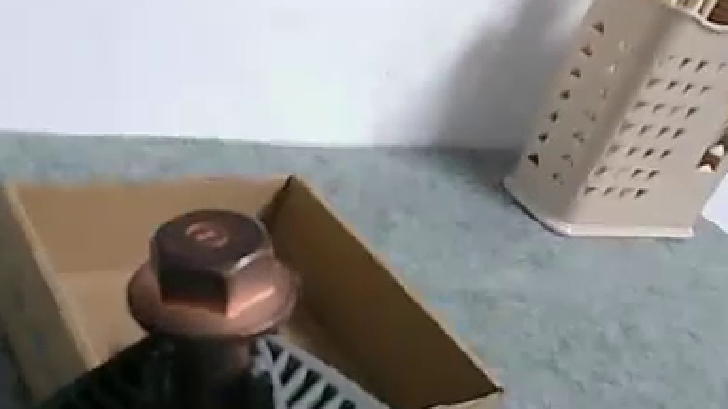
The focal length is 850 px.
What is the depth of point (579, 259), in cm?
54.6
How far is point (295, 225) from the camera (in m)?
0.418
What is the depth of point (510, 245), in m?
0.535
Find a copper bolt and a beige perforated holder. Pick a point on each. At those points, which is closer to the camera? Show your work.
Copper bolt: pixel (212, 274), depth ≈ 11.1 cm
Beige perforated holder: pixel (664, 106), depth ≈ 53.4 cm
Depths: 11.1 < 53.4
Closer to the camera: copper bolt
